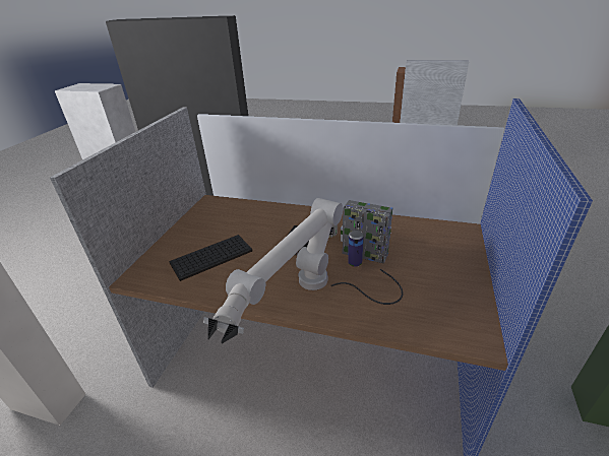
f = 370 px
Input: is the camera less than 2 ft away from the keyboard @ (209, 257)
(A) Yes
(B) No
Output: (B) No
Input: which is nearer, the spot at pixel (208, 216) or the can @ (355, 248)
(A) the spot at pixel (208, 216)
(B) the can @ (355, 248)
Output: (B) the can @ (355, 248)
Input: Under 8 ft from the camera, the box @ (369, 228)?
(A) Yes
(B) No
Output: (A) Yes
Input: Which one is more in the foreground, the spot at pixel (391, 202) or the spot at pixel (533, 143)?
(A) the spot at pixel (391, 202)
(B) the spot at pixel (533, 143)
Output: (B) the spot at pixel (533, 143)
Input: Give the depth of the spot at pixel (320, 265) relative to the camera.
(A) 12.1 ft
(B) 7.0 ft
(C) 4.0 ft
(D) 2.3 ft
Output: (C) 4.0 ft
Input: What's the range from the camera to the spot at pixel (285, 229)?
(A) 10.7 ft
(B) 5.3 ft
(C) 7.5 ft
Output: (B) 5.3 ft
